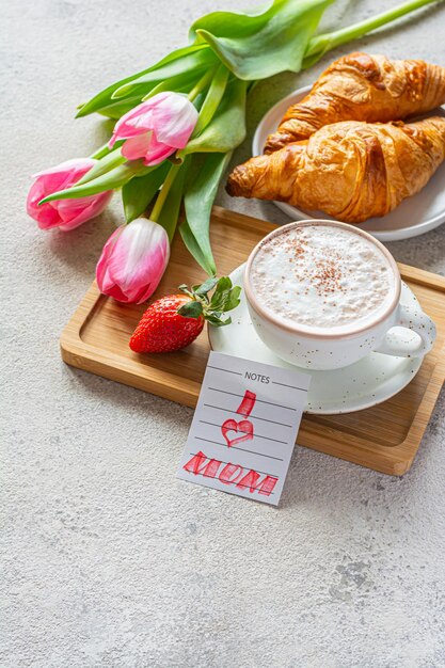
The white ceramic cup seen at (349, 337) has a width of 12 cm.
The cappuccino in cup seen at (330, 297) is approximately 9 cm in width.
The physical width of the handwritten note seen at (244, 427) comes out to 7 cm.
The width of the white saucer seen at (323, 384) is 13 cm.
The span of the strawberry seen at (184, 316) from edge to edge is 3 cm.
